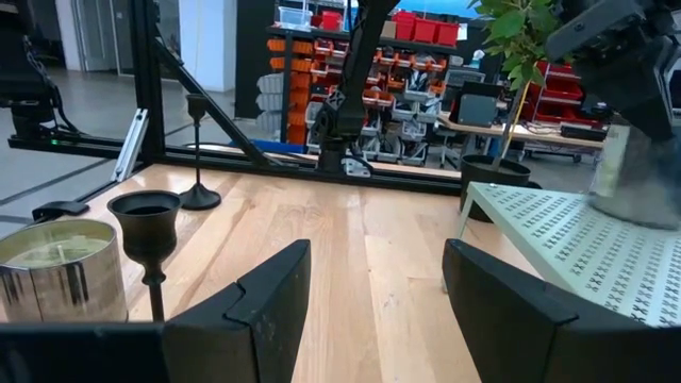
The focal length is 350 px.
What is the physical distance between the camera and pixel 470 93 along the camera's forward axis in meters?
2.140

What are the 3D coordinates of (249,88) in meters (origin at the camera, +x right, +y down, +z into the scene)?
(-0.906, -1.039, 3.378)

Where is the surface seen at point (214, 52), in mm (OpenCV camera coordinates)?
(-1547, -1724, 4163)

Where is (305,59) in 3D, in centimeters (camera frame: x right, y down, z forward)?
(-25.4, -96.0, 243.5)

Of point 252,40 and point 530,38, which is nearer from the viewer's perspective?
point 530,38

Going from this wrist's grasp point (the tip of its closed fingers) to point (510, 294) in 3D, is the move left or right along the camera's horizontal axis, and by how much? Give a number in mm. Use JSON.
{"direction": "right", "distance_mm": 24}

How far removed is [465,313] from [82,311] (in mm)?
295

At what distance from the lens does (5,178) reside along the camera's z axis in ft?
7.444

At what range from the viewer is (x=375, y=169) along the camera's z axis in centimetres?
75.6

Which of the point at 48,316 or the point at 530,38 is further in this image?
the point at 530,38

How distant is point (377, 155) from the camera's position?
232.7 centimetres

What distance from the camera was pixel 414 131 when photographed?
7.381 feet

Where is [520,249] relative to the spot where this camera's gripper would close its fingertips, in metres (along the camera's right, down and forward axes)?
(0.124, 0.023, 0.149)

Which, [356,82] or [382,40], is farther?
[382,40]

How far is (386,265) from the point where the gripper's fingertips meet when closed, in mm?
348

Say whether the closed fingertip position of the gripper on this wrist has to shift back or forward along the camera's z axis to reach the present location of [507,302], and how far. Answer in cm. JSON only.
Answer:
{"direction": "back", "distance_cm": 3.7}

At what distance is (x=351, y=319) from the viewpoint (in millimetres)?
348

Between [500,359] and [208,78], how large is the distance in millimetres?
4795

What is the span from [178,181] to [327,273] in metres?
0.363

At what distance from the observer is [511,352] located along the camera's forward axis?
0.071m

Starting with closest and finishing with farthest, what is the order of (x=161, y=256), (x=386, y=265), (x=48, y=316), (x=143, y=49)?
(x=161, y=256) < (x=48, y=316) < (x=386, y=265) < (x=143, y=49)

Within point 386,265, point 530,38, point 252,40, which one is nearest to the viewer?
point 386,265

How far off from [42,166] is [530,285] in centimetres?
331.5

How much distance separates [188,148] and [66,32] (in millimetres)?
5234

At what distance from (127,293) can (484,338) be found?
0.368 metres

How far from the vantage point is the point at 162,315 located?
0.186m

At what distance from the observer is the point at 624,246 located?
25.9cm
